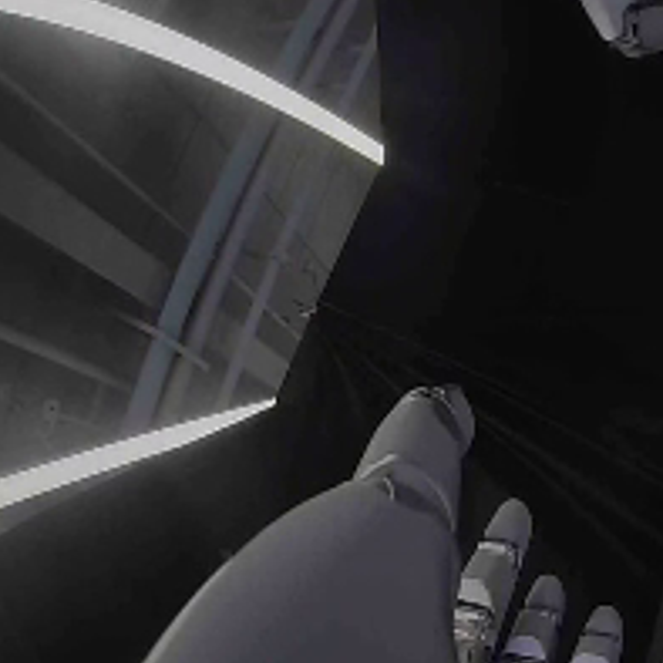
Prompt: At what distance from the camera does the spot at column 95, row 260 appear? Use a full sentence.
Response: From where the picture was taken, the spot at column 95, row 260 is about 2.360 meters away.

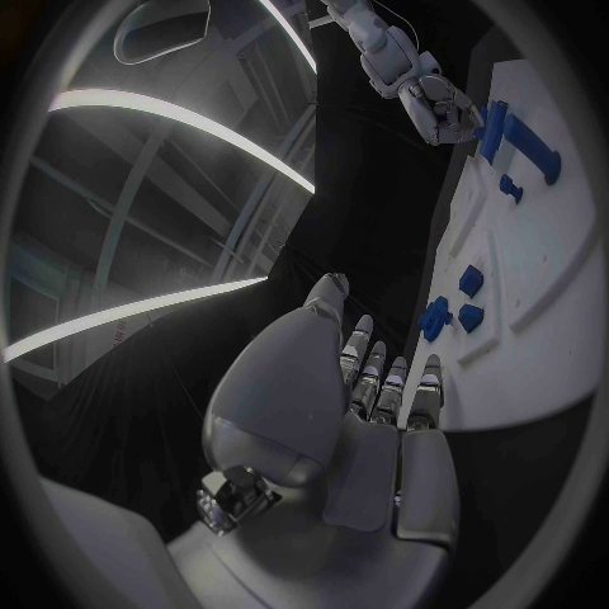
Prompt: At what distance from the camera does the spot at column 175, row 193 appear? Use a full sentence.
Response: From where the picture was taken, the spot at column 175, row 193 is about 1.652 meters away.

